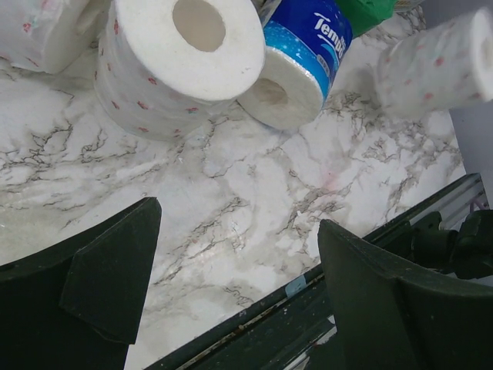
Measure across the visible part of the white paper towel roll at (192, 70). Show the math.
Physical size ~ 13.1 cm
Edge pixels: (98, 70), (261, 70)
Apparent size = 261 - 98 = 163 px
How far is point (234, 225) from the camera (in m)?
0.334
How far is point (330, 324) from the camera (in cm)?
39.1
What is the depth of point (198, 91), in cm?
20.1
